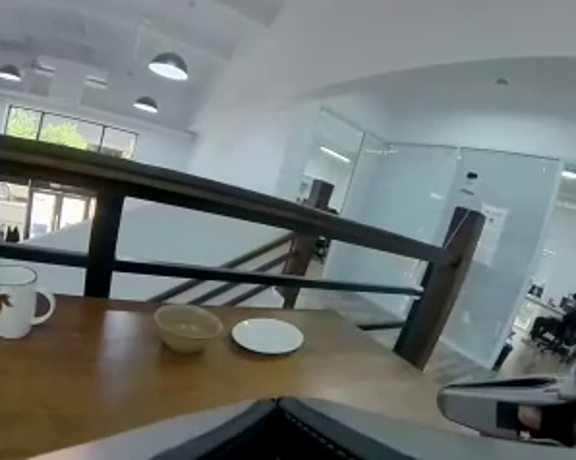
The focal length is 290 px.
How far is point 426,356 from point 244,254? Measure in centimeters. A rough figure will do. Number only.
160
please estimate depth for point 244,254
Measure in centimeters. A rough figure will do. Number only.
247
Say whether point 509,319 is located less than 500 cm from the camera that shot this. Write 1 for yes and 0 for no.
1
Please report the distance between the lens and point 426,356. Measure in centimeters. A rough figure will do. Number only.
161
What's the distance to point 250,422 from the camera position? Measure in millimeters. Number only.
80
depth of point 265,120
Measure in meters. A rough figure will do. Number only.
3.80
